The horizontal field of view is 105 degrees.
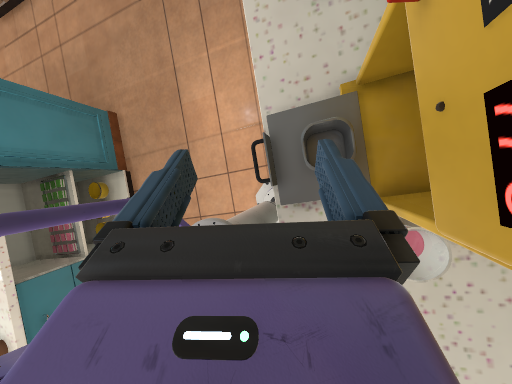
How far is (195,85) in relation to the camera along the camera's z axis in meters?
1.496

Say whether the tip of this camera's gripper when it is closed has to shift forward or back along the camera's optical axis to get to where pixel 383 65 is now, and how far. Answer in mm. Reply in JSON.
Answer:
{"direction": "forward", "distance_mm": 195}

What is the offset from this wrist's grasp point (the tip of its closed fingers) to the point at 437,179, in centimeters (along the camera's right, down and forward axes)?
(14.4, 1.4, 0.1)

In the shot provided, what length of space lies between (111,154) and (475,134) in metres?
2.057

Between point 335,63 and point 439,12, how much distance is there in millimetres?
379

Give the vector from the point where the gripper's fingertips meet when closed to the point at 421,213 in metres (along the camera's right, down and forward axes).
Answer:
(0.207, 0.051, 0.090)

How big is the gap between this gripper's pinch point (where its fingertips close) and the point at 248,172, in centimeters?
128.1

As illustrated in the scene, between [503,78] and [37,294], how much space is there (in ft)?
5.557

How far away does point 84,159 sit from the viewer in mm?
1434

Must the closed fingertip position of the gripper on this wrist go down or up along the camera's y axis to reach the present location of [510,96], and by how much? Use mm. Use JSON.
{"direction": "up", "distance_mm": 19}

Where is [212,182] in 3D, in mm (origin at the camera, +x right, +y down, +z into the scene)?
(-337, -74, 1518)

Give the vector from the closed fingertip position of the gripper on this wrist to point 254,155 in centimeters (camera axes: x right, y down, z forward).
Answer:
(-0.1, -5.9, 29.4)

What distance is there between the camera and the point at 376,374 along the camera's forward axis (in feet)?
0.120

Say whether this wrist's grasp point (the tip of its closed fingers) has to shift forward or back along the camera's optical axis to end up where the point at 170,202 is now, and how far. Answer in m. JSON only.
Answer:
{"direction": "back", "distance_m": 0.035}

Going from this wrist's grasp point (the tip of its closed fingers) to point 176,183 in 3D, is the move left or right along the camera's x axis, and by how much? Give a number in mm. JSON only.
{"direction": "left", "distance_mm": 49}

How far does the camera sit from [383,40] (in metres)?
0.277

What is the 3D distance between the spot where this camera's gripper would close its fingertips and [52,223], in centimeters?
37.4

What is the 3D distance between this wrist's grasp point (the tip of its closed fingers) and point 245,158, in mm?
1294

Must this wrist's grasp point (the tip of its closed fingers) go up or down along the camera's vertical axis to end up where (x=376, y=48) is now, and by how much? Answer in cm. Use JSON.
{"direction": "up", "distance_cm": 19.0}

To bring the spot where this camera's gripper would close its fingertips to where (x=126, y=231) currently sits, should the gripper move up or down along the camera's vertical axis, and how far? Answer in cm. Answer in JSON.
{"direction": "down", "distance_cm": 3.9}
